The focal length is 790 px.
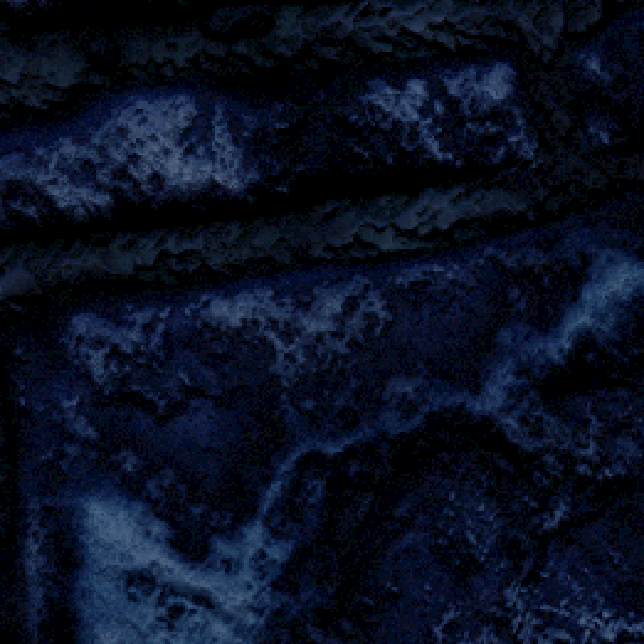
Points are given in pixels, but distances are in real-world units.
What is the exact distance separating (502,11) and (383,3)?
16 centimetres

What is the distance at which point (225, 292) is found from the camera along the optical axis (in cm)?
100

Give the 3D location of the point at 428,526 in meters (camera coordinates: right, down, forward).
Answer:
(0.13, 0.27, 1.20)

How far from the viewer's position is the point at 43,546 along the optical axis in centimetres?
103

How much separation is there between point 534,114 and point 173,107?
1.56 ft

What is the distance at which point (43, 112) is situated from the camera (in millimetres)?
863

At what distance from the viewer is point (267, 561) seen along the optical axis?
113 cm

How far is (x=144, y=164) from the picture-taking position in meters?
0.92

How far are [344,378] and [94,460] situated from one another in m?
0.34

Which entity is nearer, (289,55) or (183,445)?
(289,55)

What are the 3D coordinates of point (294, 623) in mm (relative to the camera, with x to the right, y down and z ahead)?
(-50, 400, 1176)

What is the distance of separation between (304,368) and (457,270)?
24 centimetres

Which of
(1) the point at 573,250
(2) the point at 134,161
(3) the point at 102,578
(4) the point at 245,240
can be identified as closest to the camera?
(2) the point at 134,161

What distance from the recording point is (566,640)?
1.33m

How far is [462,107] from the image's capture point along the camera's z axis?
3.39 feet

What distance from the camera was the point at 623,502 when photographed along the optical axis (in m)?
1.29

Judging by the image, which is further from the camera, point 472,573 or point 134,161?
point 472,573

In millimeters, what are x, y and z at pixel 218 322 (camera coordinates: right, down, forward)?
(-136, -4, 1012)

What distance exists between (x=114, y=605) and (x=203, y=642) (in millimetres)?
136

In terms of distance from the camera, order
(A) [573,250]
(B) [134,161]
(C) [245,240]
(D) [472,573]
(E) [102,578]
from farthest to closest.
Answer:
1. (D) [472,573]
2. (A) [573,250]
3. (E) [102,578]
4. (C) [245,240]
5. (B) [134,161]

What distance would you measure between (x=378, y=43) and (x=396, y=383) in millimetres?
449

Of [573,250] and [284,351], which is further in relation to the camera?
[573,250]

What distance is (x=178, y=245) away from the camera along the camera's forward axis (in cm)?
97
